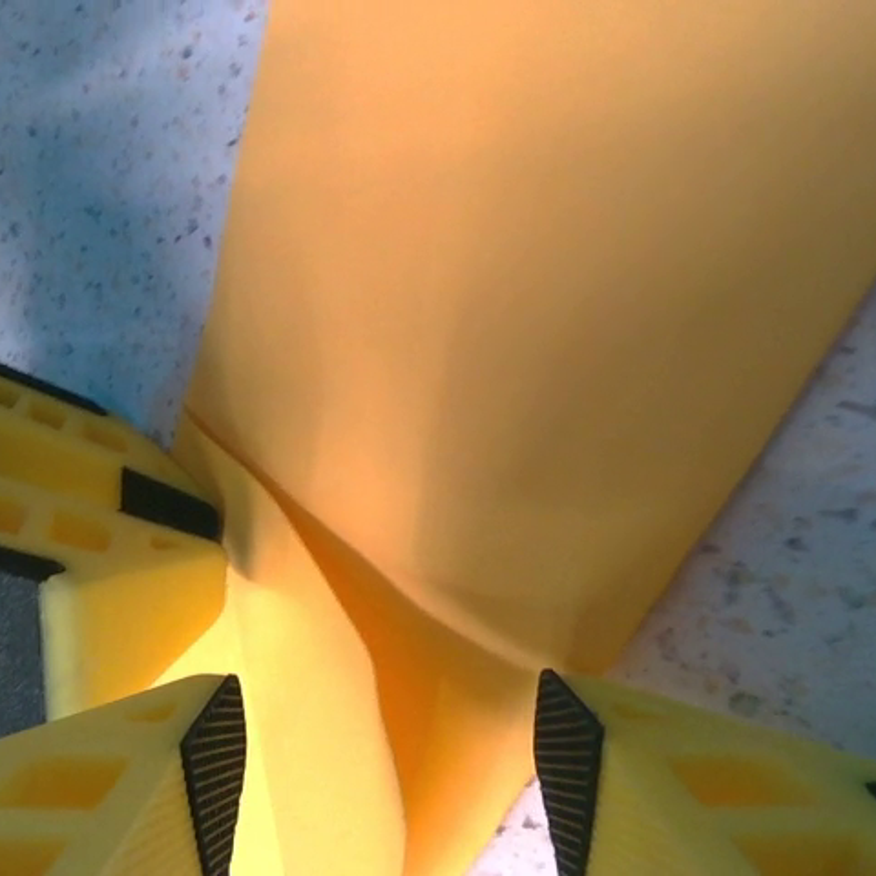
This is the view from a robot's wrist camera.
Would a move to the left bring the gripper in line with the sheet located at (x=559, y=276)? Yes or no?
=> No.
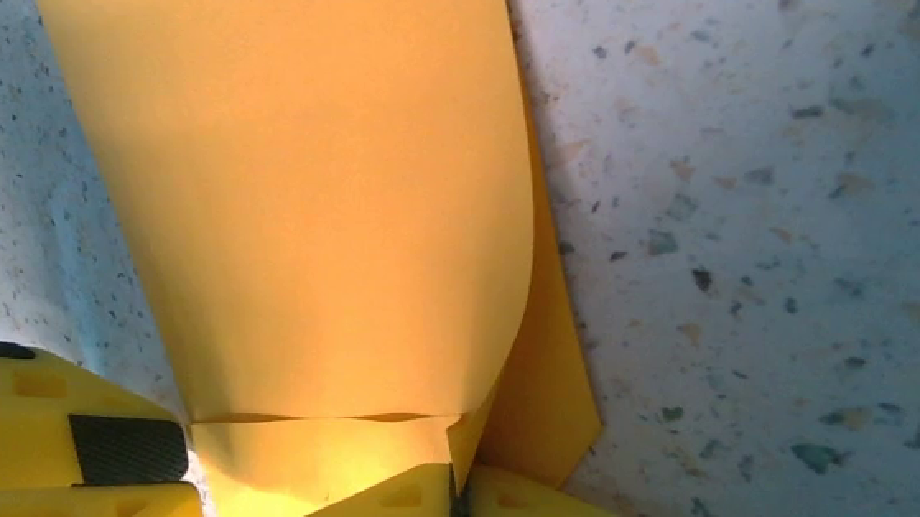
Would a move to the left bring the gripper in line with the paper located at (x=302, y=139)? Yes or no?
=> Yes.
